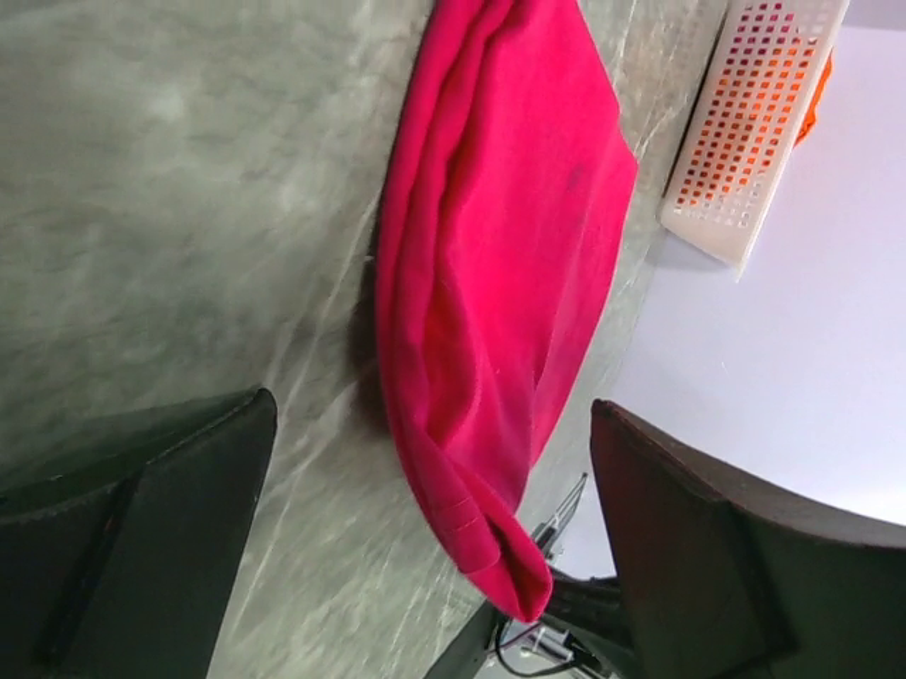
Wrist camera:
For alignment with the cloth at pixel (511, 176), the direction of travel is right.
